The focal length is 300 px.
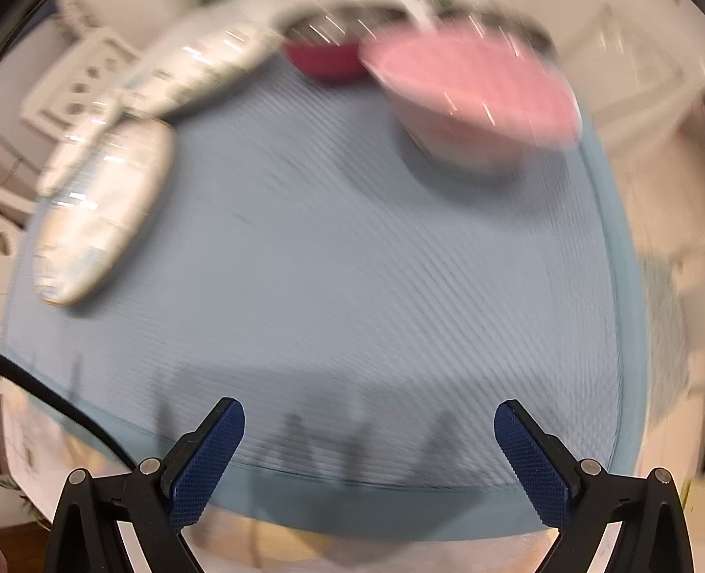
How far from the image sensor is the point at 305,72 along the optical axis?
0.616ft

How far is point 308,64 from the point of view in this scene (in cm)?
17.7

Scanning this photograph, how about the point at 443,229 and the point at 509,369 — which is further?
the point at 443,229

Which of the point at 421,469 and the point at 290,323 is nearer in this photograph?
the point at 421,469

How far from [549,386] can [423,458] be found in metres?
0.082

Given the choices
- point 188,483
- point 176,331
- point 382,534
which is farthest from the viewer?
point 176,331

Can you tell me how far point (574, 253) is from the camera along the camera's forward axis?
160mm

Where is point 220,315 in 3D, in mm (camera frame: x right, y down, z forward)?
(-79, 16, 167)

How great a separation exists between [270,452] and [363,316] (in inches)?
3.54

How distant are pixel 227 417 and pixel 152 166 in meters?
0.207

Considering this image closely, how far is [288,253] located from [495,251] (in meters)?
0.123

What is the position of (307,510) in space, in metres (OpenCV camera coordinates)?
(-0.025, 0.118, 0.127)

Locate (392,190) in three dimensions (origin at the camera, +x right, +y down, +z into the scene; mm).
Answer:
(25, -61, 184)

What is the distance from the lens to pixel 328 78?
0.191 metres

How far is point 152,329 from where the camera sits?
0.556ft

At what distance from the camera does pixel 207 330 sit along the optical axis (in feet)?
0.543

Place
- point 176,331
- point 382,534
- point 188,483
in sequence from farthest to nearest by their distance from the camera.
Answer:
point 176,331, point 382,534, point 188,483

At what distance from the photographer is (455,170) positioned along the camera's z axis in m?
0.181

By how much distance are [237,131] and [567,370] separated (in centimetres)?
29.9

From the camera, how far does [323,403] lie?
0.146 meters

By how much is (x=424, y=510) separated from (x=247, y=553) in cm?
11.1

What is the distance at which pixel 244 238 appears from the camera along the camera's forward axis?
0.183 m

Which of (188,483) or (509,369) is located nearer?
(188,483)
